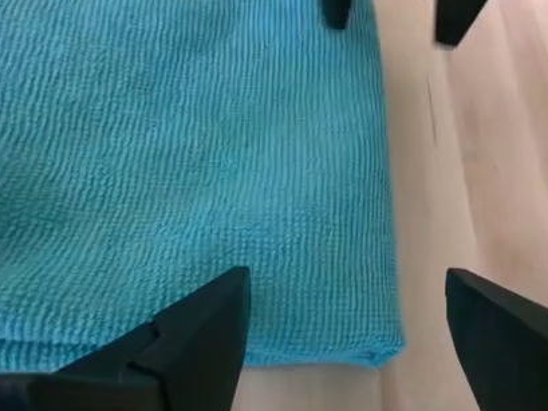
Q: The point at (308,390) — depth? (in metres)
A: 0.127
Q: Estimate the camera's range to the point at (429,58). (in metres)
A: 0.199
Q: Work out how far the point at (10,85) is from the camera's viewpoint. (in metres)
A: 0.131
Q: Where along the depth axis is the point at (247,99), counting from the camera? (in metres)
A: 0.149
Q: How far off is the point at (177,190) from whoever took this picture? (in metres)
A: 0.132
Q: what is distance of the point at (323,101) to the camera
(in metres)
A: 0.151
